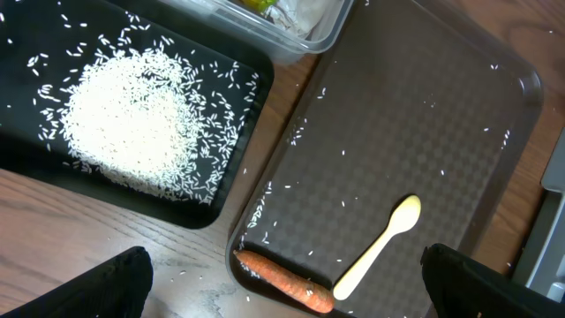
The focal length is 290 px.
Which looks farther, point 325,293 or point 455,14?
point 455,14

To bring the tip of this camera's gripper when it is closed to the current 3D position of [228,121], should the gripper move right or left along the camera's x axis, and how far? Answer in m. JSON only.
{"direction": "left", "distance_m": 0.061}

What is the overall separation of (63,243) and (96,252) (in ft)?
0.108

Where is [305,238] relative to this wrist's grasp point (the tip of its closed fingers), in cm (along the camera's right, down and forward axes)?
(2.5, 6.0, 24.4)

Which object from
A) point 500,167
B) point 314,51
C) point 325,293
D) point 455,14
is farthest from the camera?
point 500,167

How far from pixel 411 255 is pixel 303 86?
0.257 m

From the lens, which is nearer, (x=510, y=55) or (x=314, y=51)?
(x=314, y=51)

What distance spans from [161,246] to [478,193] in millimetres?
406

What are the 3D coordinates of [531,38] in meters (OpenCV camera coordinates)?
(0.341, -0.168, 0.393)

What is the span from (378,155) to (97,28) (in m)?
0.334

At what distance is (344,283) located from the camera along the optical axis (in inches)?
13.82

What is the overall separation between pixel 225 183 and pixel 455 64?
328 mm

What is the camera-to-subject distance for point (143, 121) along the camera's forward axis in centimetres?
29.6

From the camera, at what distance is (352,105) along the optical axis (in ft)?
1.123

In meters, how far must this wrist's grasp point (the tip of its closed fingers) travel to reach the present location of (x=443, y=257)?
0.050

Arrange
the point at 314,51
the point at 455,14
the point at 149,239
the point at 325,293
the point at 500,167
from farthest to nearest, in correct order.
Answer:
the point at 500,167
the point at 455,14
the point at 325,293
the point at 149,239
the point at 314,51

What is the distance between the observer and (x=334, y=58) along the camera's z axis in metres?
0.334

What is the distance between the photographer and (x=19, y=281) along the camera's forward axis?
0.938ft

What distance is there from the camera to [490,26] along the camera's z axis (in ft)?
1.241

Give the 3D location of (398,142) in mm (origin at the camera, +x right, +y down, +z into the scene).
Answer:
(142, -21, 357)

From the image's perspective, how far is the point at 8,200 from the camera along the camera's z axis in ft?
0.914

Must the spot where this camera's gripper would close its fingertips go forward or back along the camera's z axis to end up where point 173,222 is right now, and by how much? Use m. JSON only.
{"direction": "forward", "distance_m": 0.199}

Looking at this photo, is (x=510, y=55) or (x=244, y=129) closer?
(x=244, y=129)

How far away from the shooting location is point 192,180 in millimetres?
310

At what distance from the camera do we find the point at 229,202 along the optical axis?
321 millimetres

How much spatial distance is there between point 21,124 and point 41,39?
0.084 m

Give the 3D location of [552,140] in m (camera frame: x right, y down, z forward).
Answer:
(0.387, -0.027, 0.410)
